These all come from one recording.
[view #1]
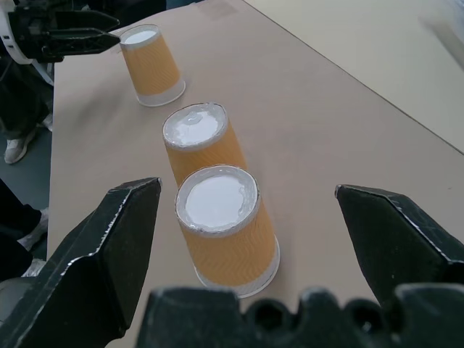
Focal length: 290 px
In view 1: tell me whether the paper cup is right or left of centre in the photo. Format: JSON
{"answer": "left"}
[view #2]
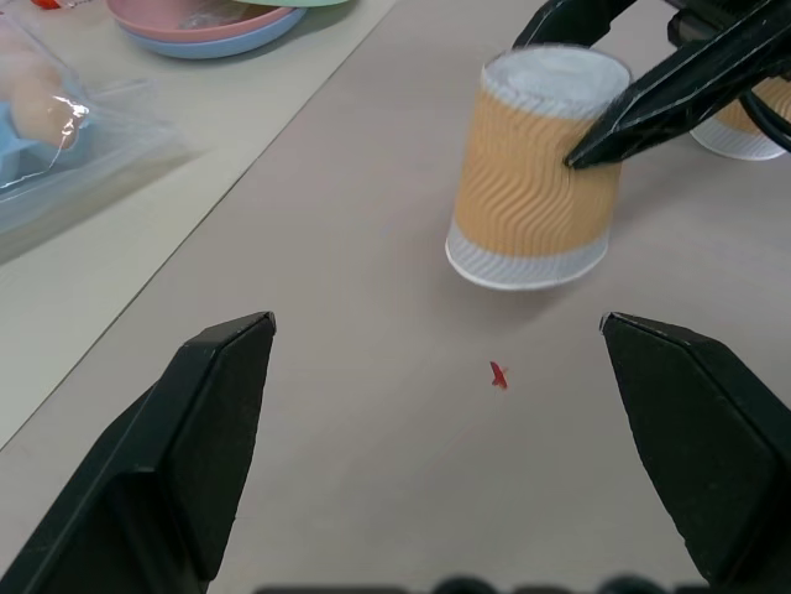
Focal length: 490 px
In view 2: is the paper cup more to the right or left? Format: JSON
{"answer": "right"}
